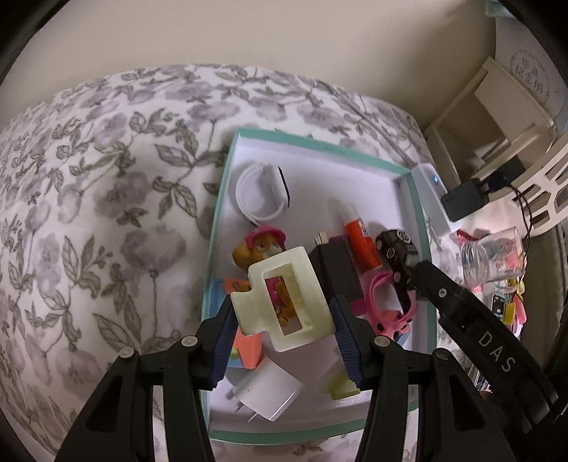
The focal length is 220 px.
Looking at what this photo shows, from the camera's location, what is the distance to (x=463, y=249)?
0.28 m

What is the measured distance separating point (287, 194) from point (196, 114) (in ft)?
0.59

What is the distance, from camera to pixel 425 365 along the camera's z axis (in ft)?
0.20

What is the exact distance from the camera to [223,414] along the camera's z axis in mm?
140

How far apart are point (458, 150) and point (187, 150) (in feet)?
2.18

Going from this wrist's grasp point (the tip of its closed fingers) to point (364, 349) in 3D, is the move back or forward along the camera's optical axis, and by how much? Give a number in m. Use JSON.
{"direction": "back", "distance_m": 0.058}

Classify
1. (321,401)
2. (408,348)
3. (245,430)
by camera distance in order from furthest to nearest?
(408,348) > (321,401) > (245,430)

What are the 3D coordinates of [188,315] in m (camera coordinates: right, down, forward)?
(-0.079, 0.059, 0.165)

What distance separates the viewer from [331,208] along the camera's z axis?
22.7 centimetres

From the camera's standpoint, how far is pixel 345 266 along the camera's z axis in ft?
0.54

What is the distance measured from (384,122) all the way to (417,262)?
11.16 inches

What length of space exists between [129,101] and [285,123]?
0.836 ft

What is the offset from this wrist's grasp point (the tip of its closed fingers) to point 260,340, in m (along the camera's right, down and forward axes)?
(-0.017, 0.038, 0.024)

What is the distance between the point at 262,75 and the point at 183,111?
16.3cm

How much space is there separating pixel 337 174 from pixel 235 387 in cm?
24.1

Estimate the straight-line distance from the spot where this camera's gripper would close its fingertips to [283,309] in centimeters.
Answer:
1.4

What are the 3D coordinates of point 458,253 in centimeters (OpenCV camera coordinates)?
(28.2, 1.5, 26.7)

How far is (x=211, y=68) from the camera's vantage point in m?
0.28

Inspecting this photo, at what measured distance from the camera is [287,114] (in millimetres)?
267

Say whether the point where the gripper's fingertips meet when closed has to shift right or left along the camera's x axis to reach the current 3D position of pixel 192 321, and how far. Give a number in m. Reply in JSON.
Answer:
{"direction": "left", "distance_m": 0.076}

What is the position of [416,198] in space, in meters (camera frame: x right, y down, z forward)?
(0.168, -0.058, 0.234)

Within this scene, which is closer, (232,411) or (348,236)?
(232,411)

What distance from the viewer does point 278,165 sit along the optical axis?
0.752 feet

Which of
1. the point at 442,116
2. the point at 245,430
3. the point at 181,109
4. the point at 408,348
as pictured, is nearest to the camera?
the point at 245,430

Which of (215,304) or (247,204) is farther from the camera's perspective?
(247,204)

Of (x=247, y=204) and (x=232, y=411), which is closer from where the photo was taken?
(x=232, y=411)

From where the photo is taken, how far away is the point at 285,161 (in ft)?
0.76
